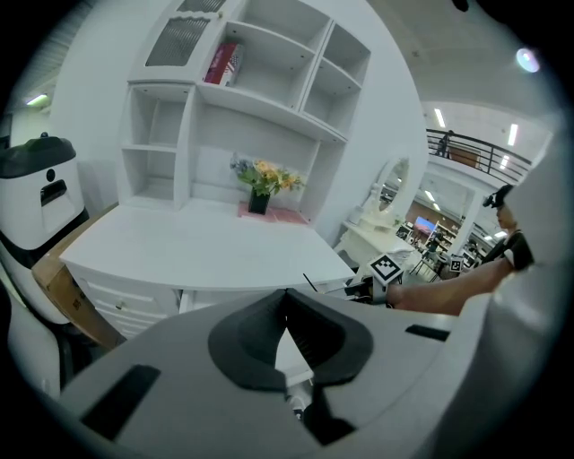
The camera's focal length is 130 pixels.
- the spot at (171,203) depth (from camera): 21 inches
- estimated 3D distance, the spot at (410,257) to the spot at (392,180): 40 inches
- the spot at (306,211) depth from viewpoint: 35 inches
- the spot at (193,258) z distance from camera: 13 inches
- the spot at (193,258) to the spot at (300,149) dist: 32 inches
